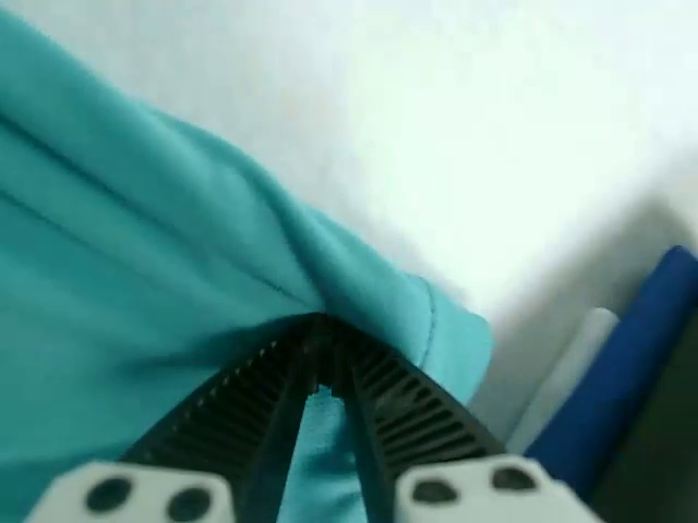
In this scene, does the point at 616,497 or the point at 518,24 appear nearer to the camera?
the point at 616,497

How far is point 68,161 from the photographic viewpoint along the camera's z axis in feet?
0.338

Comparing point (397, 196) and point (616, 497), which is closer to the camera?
point (616, 497)

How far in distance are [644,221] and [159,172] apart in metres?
0.124

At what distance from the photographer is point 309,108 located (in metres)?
0.112

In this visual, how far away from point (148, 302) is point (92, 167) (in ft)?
0.103

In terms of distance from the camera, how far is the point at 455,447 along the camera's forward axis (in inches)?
3.41

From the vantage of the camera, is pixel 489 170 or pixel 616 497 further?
pixel 489 170

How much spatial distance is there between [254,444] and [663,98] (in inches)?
5.23

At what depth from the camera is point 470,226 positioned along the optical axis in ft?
0.410

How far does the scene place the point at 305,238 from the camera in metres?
0.112

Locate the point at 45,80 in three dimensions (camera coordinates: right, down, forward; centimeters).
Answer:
(-6.2, -3.6, 9.7)

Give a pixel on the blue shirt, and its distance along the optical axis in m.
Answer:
(632, 371), 0.112 m

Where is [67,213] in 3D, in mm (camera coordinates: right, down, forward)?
(-61, -10, 104)

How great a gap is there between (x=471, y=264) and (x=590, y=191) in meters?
0.038

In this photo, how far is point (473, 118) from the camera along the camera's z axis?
0.396 ft

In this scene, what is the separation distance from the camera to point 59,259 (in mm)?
106

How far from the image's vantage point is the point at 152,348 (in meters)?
0.114
